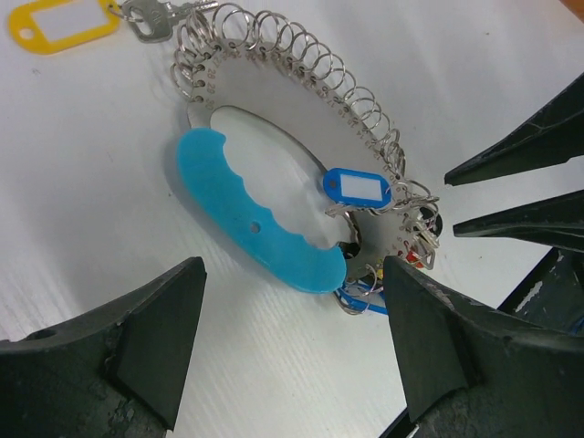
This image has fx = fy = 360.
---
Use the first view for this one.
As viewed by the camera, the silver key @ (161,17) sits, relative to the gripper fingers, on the left.
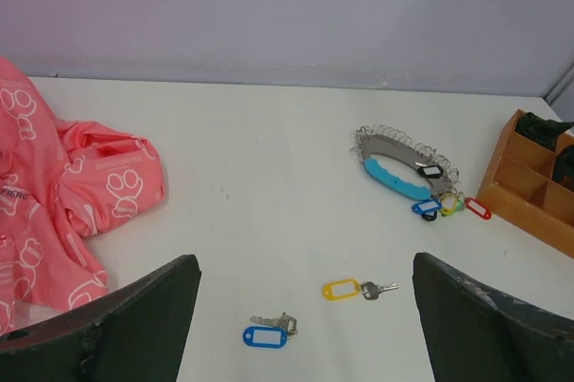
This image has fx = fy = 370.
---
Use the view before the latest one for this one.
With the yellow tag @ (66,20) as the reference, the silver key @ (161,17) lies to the right in the picture.
